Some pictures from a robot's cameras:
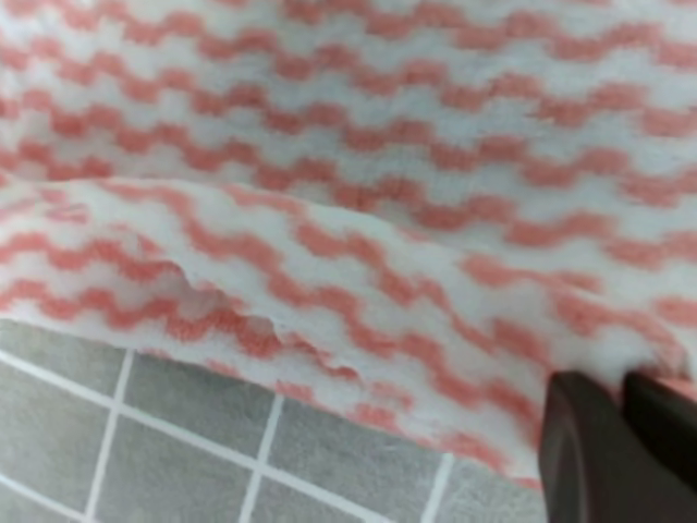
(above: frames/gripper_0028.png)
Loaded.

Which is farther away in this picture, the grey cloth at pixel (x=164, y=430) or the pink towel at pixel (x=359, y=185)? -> The grey cloth
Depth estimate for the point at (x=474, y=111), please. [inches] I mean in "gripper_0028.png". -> 6.0in
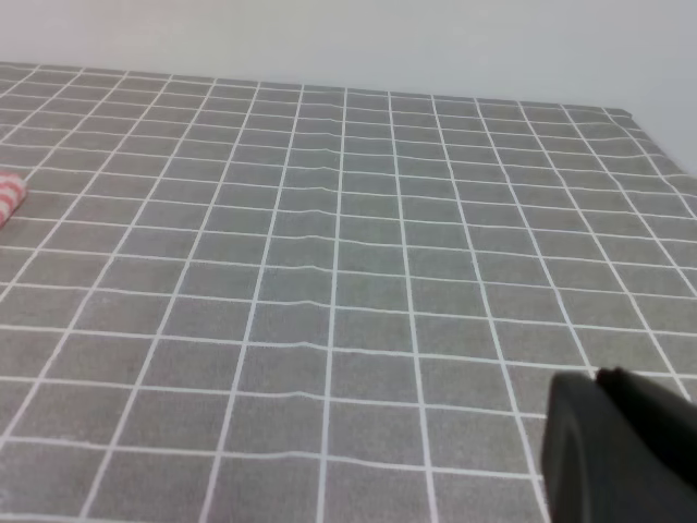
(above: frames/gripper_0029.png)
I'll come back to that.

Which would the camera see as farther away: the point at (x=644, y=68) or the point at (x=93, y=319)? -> The point at (x=644, y=68)
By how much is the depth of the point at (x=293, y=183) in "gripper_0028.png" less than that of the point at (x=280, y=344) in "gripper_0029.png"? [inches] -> 8.4in
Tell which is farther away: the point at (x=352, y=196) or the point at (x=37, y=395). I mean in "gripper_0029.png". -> The point at (x=352, y=196)
